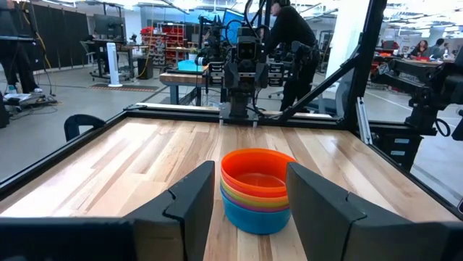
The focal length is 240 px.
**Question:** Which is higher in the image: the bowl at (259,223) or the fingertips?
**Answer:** the fingertips

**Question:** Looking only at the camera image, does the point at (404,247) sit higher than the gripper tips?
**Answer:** no

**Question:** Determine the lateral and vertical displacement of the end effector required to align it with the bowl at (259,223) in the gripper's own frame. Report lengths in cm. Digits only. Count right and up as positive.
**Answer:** 2.4, -16.1

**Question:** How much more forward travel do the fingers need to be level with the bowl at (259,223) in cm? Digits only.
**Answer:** 15.1

